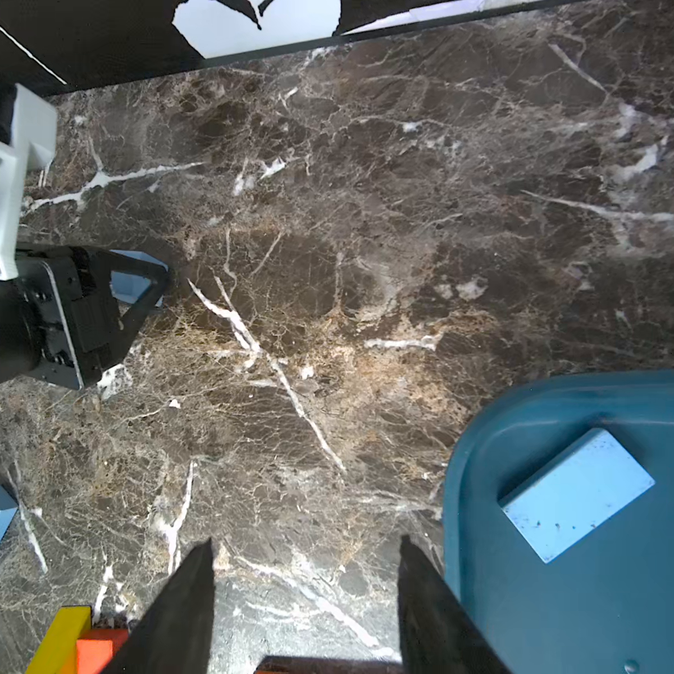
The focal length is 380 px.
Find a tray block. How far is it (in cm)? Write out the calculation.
Location: (575, 492)
Edges: (522, 536), (628, 452)
Apparent size = √((628 − 522)² + (536 − 452)²) = 135 px
Real size ≈ 6.1 cm
Distance from the camera = focal length × real size / apparent size = 380 × 6.1 / 135 = 17.2 cm
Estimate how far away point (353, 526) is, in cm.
22.3
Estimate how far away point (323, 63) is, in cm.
27.5
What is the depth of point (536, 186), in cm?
22.0
